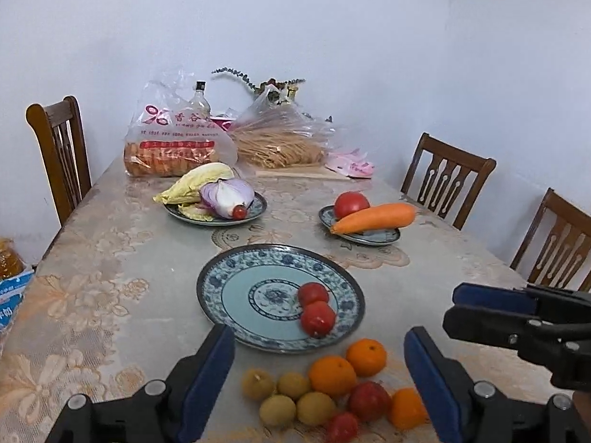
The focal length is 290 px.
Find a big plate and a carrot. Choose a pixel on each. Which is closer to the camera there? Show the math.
Big plate: at (249, 285), depth ≈ 31.3 cm
Carrot: at (392, 214), depth ≈ 47.9 cm
Compare the depths: 31.3 < 47.9
Answer: big plate
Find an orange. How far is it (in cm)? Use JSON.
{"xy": [368, 356], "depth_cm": 23.0}
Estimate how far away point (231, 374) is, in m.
0.216
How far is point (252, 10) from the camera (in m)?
0.887
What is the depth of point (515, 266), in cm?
103.1
